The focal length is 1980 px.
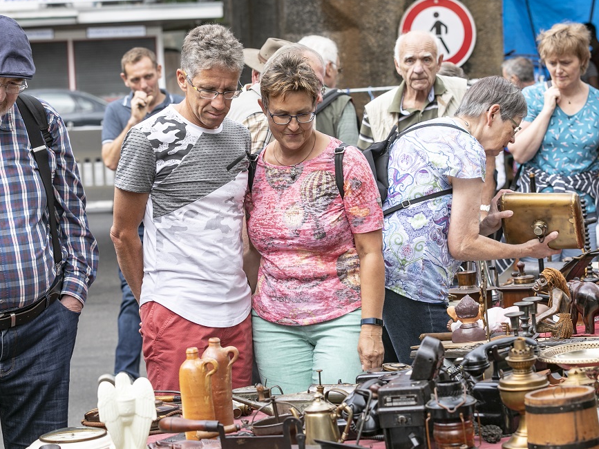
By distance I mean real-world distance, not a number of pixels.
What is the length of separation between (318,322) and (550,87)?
4.92 m

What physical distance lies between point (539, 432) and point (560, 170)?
6.20 m

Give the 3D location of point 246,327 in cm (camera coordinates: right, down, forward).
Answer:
(-17, 34, 643)

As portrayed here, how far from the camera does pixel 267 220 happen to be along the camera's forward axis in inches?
247

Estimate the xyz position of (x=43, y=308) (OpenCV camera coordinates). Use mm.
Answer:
(-828, 271, 6387)

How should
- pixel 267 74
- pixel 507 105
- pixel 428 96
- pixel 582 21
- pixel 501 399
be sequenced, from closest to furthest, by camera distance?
pixel 501 399, pixel 267 74, pixel 507 105, pixel 428 96, pixel 582 21

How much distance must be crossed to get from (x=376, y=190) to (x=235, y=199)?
0.47 metres

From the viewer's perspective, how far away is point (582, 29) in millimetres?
10295

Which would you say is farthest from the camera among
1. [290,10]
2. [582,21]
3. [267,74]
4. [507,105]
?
[582,21]

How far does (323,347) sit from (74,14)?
1347 inches

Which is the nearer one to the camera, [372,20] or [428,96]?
[428,96]

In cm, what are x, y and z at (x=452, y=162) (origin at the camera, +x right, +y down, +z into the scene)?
(52, -21, 671)

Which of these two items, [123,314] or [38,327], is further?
[123,314]

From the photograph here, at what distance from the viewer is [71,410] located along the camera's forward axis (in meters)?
11.3

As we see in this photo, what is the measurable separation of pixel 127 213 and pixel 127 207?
1.4 inches

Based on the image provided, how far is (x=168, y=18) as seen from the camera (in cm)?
3857

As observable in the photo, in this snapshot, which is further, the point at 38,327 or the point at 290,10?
the point at 290,10

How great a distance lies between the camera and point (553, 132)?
10275mm

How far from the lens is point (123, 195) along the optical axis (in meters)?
6.28

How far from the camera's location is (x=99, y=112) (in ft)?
122

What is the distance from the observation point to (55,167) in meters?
6.63

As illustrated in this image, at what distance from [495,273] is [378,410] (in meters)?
4.23

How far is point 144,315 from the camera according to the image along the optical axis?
21.0ft
